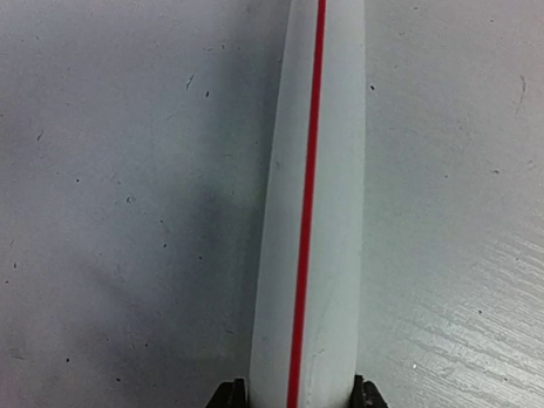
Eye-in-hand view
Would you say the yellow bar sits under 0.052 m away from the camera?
Not in the image

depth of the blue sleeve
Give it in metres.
Can't see any blue sleeve

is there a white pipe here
Yes

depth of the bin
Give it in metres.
Bin not found

